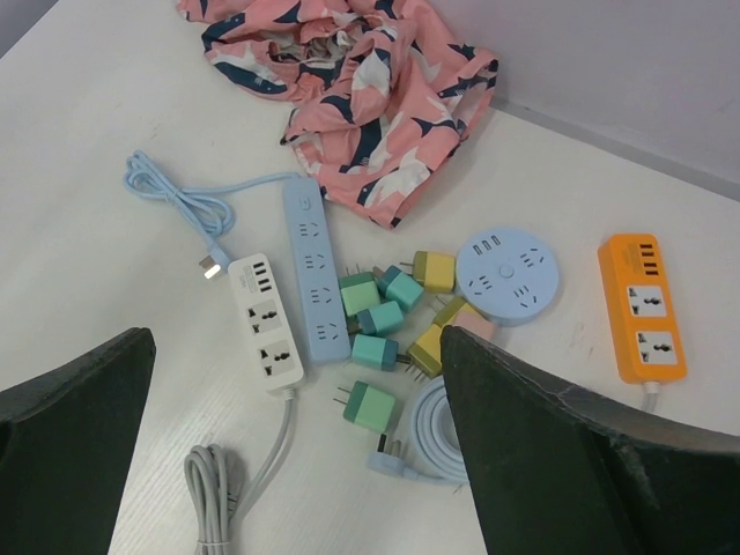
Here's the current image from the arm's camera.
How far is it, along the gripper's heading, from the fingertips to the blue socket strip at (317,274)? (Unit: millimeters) 280
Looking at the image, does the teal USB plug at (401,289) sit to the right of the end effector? Yes
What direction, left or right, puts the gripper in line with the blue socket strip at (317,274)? right
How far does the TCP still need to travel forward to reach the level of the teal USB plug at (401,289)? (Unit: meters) 0.250
